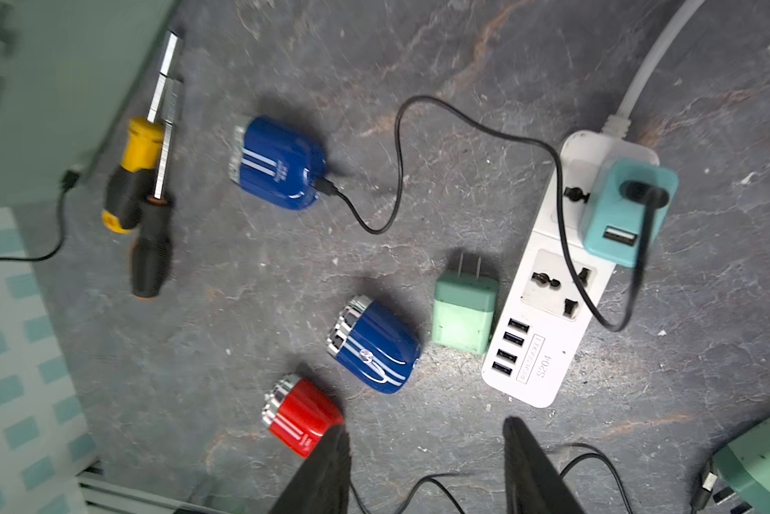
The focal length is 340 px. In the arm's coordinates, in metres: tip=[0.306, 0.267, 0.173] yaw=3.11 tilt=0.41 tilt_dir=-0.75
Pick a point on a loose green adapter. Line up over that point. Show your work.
Loose green adapter: pixel (463, 307)
Where the gripper would land: (492, 299)
Error right in the image ≈ -0.020 m
Error up in the image ≈ -0.007 m
Image right, in the arm's axes = (cos(yaw), sin(yaw)) = (cos(3.11), sin(3.11)) = (-1.000, 0.032)
Image up, in the arm's axes = (-sin(yaw), cos(yaw)) = (-0.032, -1.000)
Move = error right × image right + error up × image up = -0.020 × (-1.000, 0.032) + (-0.007) × (-0.032, -1.000) = (0.020, 0.006) m
Goal = tip + move = (0.306, 0.267) + (0.020, 0.006) = (0.326, 0.273) m
Distance to move = √(0.020² + 0.006²) = 0.021 m
Lined up before the move (within 0.02 m)? 0.021 ≥ 0.02, so no
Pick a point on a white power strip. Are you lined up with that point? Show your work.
White power strip: pixel (551, 302)
Where the gripper would land: (492, 299)
Error right in the image ≈ 0.036 m
Error up in the image ≈ 0.003 m
Image right, in the arm's axes = (cos(yaw), sin(yaw)) = (cos(3.11), sin(3.11)) = (-1.000, 0.032)
Image up, in the arm's axes = (-sin(yaw), cos(yaw)) = (-0.032, -1.000)
Move = error right × image right + error up × image up = 0.036 × (-1.000, 0.032) + 0.003 × (-0.032, -1.000) = (-0.036, -0.002) m
Goal = tip + move = (0.306, 0.267) + (-0.036, -0.002) = (0.270, 0.265) m
Distance to move = √((-0.036)² + (-0.002)²) = 0.036 m
Lined up (within 0.02 m)? 0.036 ≥ 0.02, so no
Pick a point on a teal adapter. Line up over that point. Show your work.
Teal adapter: pixel (630, 211)
Where the gripper would land: (492, 299)
Error right in the image ≈ 0.062 m
Error up in the image ≈ 0.058 m
Image right, in the arm's axes = (cos(yaw), sin(yaw)) = (cos(3.11), sin(3.11)) = (-1.000, 0.032)
Image up, in the arm's axes = (-sin(yaw), cos(yaw)) = (-0.032, -1.000)
Move = error right × image right + error up × image up = 0.062 × (-1.000, 0.032) + 0.058 × (-0.032, -1.000) = (-0.064, -0.056) m
Goal = tip + move = (0.306, 0.267) + (-0.064, -0.056) = (0.242, 0.211) m
Distance to move = √((-0.064)² + (-0.056)²) = 0.085 m
Lined up before the move (within 0.02 m)? 0.085 ≥ 0.02, so no
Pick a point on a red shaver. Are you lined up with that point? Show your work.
Red shaver: pixel (301, 415)
Where the gripper would land: (492, 299)
Error right in the image ≈ -0.159 m
Error up in the image ≈ -0.115 m
Image right, in the arm's axes = (cos(yaw), sin(yaw)) = (cos(3.11), sin(3.11)) = (-1.000, 0.032)
Image up, in the arm's axes = (-sin(yaw), cos(yaw)) = (-0.032, -1.000)
Move = error right × image right + error up × image up = -0.159 × (-1.000, 0.032) + (-0.115) × (-0.032, -1.000) = (0.163, 0.110) m
Goal = tip + move = (0.306, 0.267) + (0.163, 0.110) = (0.469, 0.377) m
Distance to move = √(0.163² + 0.110²) = 0.197 m
Lined up (within 0.02 m)? 0.197 ≥ 0.02, so no
